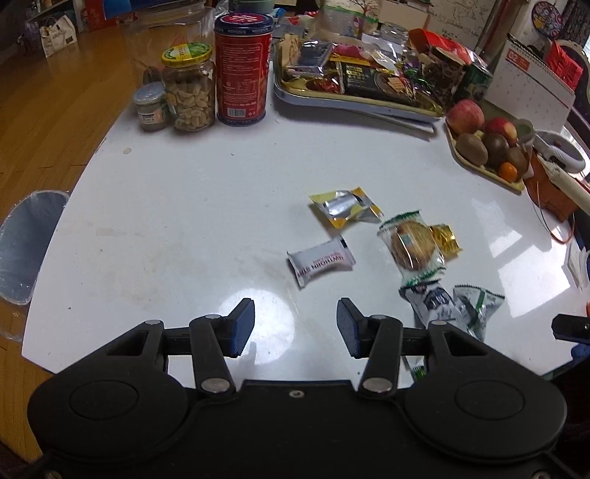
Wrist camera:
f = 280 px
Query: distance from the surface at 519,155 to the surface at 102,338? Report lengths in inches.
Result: 28.0 in.
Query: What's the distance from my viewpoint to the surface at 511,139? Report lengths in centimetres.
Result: 40.3 cm.
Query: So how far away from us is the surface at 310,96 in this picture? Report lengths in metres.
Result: 0.360 m.
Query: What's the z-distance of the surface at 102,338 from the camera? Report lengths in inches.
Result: 8.2 in.
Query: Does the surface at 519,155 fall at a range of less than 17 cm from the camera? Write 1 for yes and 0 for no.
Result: 0
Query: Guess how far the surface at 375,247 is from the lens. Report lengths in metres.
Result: 0.302 m.
